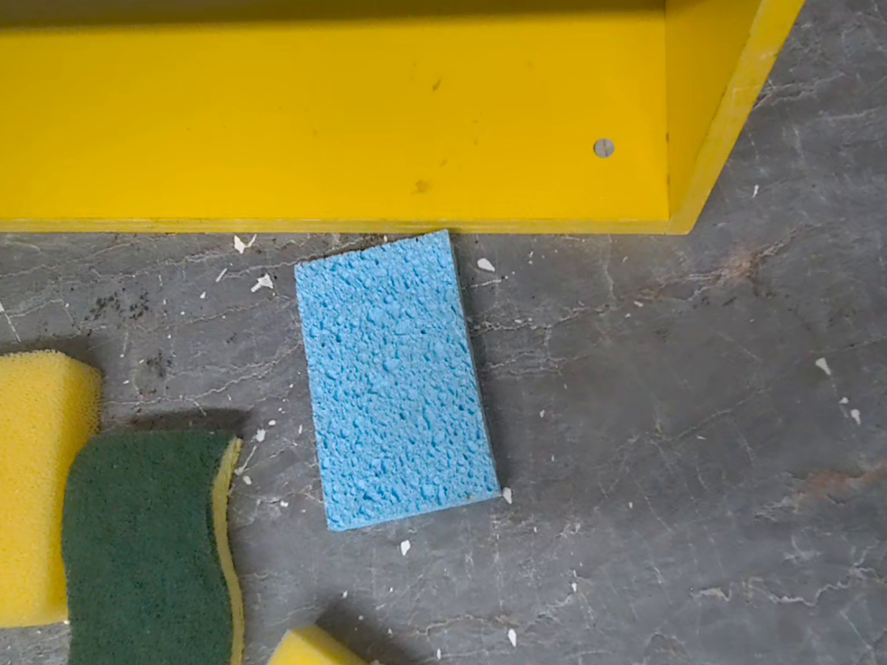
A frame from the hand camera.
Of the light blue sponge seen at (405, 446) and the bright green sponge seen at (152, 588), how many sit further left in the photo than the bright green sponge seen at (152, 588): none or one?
none
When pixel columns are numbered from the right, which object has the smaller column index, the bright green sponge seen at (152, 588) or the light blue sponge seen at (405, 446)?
the light blue sponge
